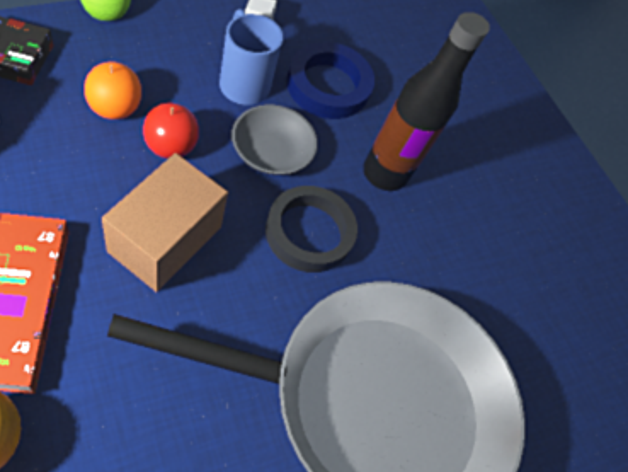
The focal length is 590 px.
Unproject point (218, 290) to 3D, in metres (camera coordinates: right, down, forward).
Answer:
(-0.104, 0.059, 0.629)

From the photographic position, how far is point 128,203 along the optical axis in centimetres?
57.1

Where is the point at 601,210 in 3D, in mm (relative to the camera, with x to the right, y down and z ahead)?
(364, -32, 813)

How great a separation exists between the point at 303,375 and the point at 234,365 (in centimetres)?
9.0

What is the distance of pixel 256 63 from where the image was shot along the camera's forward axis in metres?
0.71

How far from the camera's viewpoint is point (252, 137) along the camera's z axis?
73.7 centimetres

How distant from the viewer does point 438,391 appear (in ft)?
2.07

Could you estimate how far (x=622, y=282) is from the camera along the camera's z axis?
2.503 feet

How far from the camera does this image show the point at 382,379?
2.038 ft

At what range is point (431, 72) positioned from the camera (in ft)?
2.01

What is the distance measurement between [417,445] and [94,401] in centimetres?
32.2

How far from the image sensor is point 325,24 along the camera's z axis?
873mm

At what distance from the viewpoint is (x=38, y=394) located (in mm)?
530

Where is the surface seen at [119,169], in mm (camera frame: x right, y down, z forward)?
(-230, -79, 674)

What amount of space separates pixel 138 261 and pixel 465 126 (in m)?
0.49
